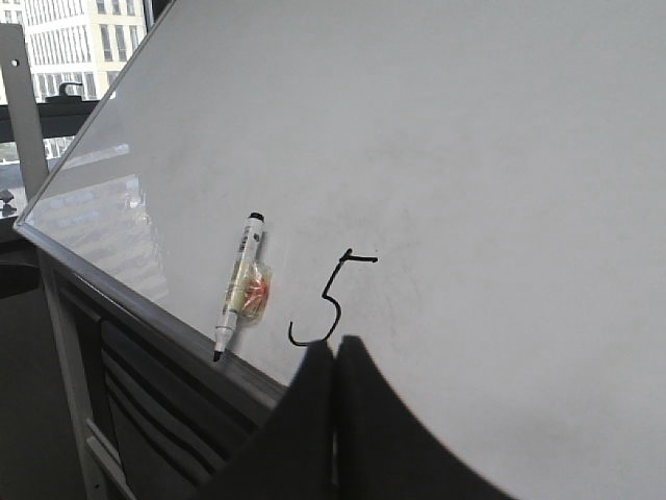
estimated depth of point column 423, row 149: 39.9 centimetres
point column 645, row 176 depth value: 29.2 centimetres
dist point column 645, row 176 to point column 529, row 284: 8.8 centimetres
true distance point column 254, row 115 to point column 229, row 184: 9.1 centimetres
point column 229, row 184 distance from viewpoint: 53.3 centimetres
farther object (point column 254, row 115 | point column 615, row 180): point column 254, row 115
